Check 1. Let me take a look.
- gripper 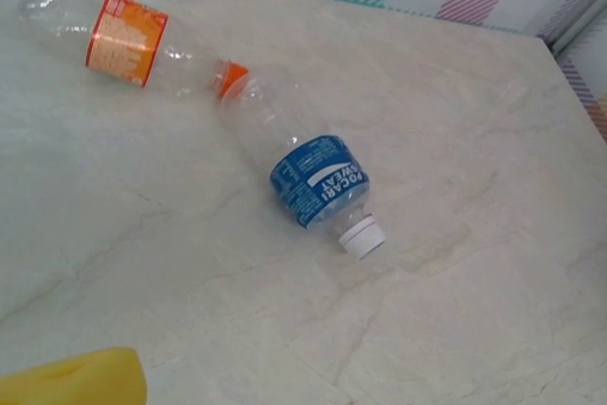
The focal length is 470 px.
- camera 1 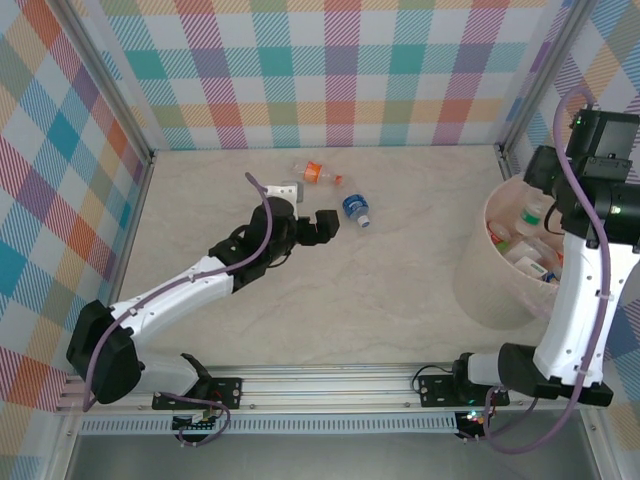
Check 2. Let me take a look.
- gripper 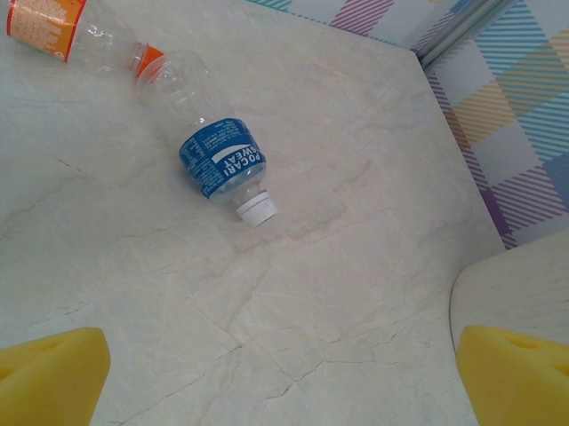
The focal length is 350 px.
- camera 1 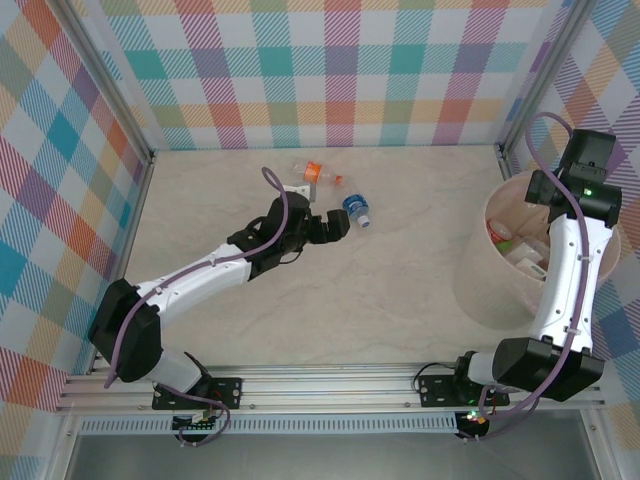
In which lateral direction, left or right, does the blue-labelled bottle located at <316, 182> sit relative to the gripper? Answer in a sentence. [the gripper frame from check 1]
The lateral correction needed for the blue-labelled bottle located at <316, 182> is to the left.

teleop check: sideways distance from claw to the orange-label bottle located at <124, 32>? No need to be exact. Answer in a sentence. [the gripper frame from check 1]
The arm's lateral step to align the jaws with the orange-label bottle located at <124, 32> is 18cm to the left.

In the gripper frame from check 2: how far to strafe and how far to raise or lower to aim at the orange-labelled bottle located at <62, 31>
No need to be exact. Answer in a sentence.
Lining up the fingers on the orange-labelled bottle located at <62, 31> means moving them 17cm to the left and 8cm up.

